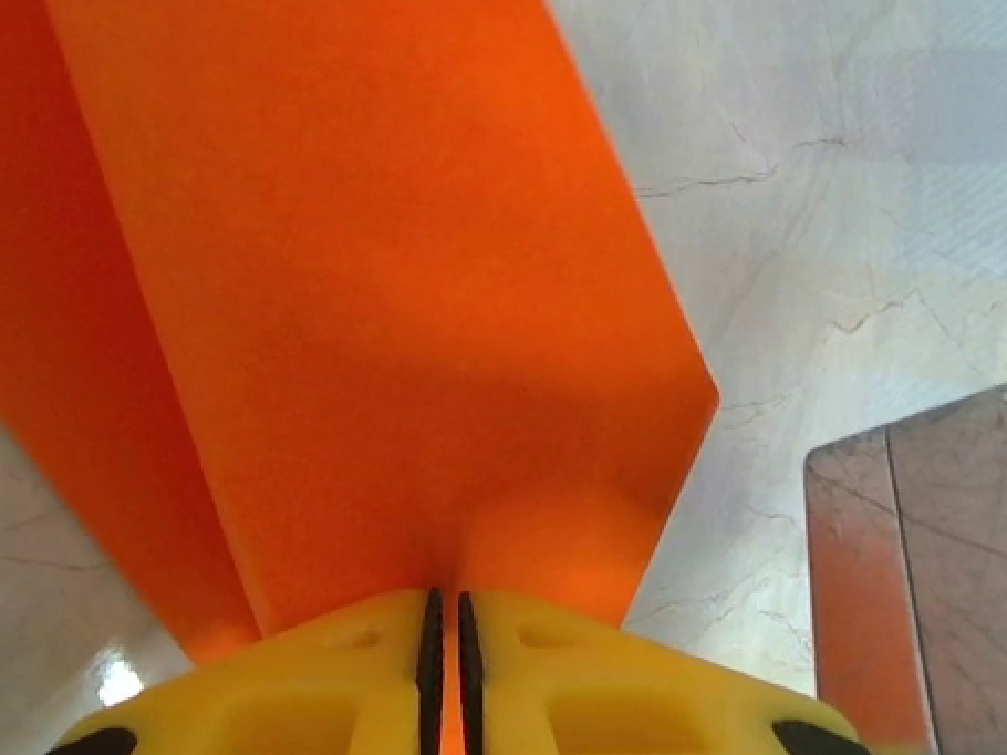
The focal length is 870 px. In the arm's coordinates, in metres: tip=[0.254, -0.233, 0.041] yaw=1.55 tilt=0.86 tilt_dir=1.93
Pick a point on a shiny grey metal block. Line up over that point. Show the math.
Shiny grey metal block: at (966, 594)
Spot straight below the gripper: (307, 565)
Offset right in the image ≈ 0.017 m
Offset up in the image ≈ 0.013 m (measured parallel to the ground, though from here the point appears below the landing spot)
Image right, in the arm's axes = (cos(yaw), sin(yaw)) = (cos(1.55), sin(1.55)) = (0.021, 1.000)
Image up, in the arm's axes = (-sin(yaw), cos(yaw)) = (-1.000, 0.021)
Move = offset right × image right + offset up × image up = 0.017 × (0.021, 1.000) + 0.013 × (-1.000, 0.021) = (-0.013, 0.017) m
Target = tip + move = (0.254, -0.233) + (-0.013, 0.017) = (0.241, -0.216) m
Length of the move = √((-0.013)² + 0.017²) = 0.021 m
Lined up already (within 0.02 m)? 0.021 ≥ 0.02, so no
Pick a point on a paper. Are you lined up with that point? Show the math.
Paper: at (304, 195)
Spot straight below the gripper: (307, 565)
Offset right in the image ≈ -0.002 m
Offset up in the image ≈ 0.047 m
Image right, in the arm's axes = (cos(yaw), sin(yaw)) = (cos(1.55), sin(1.55)) = (0.021, 1.000)
Image up, in the arm's axes = (-sin(yaw), cos(yaw)) = (-1.000, 0.021)
Move = offset right × image right + offset up × image up = -0.002 × (0.021, 1.000) + 0.047 × (-1.000, 0.021) = (-0.047, -0.001) m
Target = tip + move = (0.254, -0.233) + (-0.047, -0.001) = (0.207, -0.234) m
Length of the move = √((-0.047)² + (-0.001)²) = 0.047 m
Lined up (within 0.02 m)? 0.047 ≥ 0.02, so no
